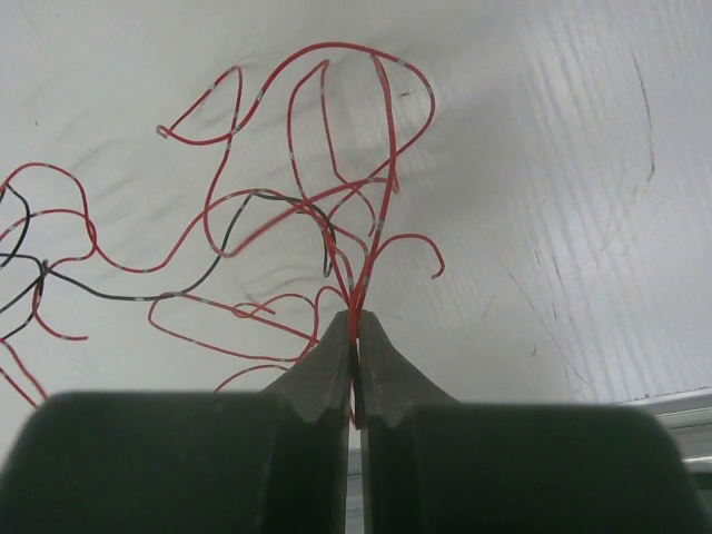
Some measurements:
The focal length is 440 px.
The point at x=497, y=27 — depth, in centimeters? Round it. Around 17 cm
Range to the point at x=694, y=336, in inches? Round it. Around 8 in
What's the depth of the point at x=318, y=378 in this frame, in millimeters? Around 87 mm
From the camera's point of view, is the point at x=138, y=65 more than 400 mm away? No
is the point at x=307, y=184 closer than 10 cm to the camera No
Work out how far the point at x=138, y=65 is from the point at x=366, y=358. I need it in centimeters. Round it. Around 20 cm
